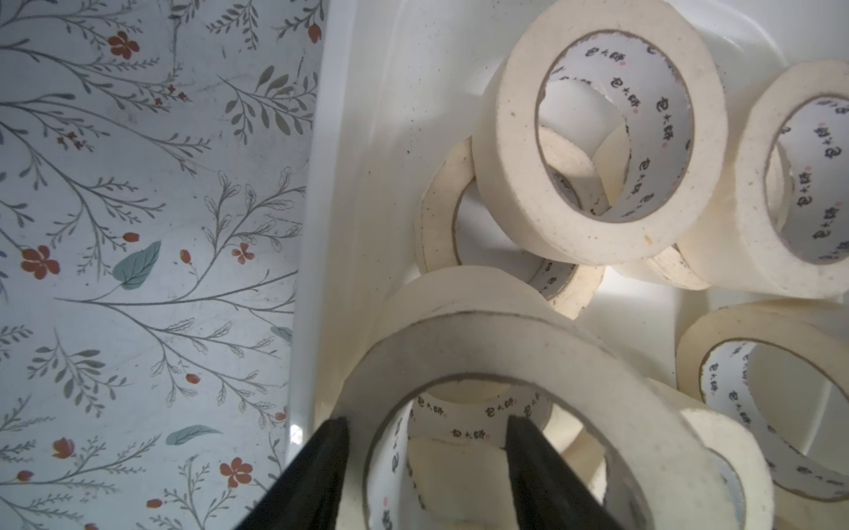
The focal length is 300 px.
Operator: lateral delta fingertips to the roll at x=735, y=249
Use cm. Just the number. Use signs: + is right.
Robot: 16.0
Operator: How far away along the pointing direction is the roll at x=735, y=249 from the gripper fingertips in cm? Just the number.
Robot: 7.7
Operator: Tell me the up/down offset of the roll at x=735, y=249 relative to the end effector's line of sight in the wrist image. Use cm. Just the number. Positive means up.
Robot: 2.6
